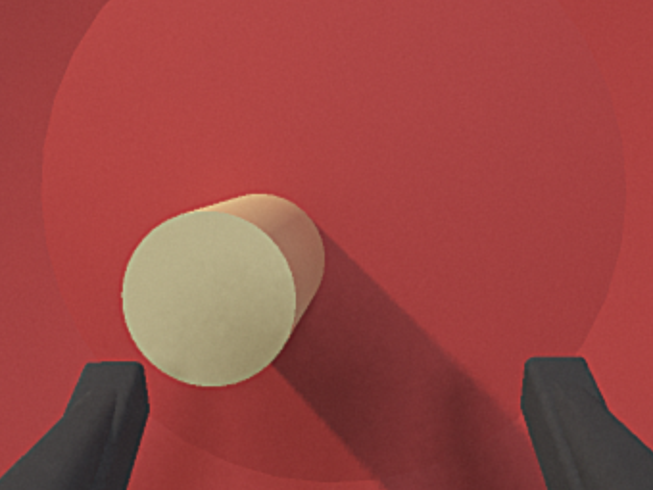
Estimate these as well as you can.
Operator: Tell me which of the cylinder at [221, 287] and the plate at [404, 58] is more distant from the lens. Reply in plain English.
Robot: The plate is deeper.
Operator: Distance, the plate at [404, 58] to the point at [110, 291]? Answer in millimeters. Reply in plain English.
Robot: Close to 97 mm.
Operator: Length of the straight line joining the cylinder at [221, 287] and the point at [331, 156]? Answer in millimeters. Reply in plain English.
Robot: About 63 mm apart.
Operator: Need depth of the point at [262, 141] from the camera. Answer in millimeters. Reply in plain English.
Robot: I'd say 205 mm.
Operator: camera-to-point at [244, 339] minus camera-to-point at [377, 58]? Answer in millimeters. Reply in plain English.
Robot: Just about -46 mm.
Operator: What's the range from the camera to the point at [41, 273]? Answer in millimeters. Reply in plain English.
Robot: Estimated at 214 mm.
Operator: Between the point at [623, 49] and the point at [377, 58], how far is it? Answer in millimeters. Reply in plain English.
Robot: Best guess: 59 mm.
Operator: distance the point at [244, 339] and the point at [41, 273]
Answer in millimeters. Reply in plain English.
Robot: ~86 mm
